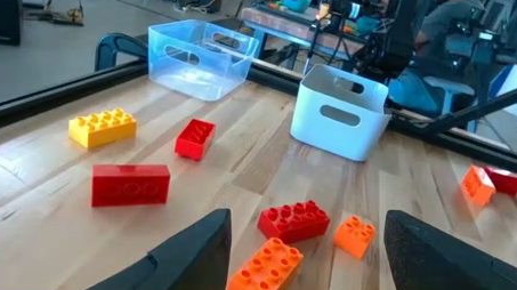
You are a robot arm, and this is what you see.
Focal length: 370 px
<question>Is the yellow block @ column 103, row 127 to your left, gripper-wise? (yes/no)</question>
<answer>yes</answer>
<question>Should the end effector go left or right so it's aligned with the tilted red block @ column 194, row 137?</question>
<answer>left</answer>
<question>For the small orange block @ column 353, row 233, what's the left/right correction for the gripper? (in cm)</question>
<answer>right 5.8 cm</answer>
<question>Still short of the yellow block @ column 103, row 127 after the jaws advance 20 cm straight ahead? (yes/no)</question>
<answer>yes</answer>
<question>camera view, up or down, to get the fingers pointed at the small orange block @ column 353, row 233</question>
<answer>down</answer>
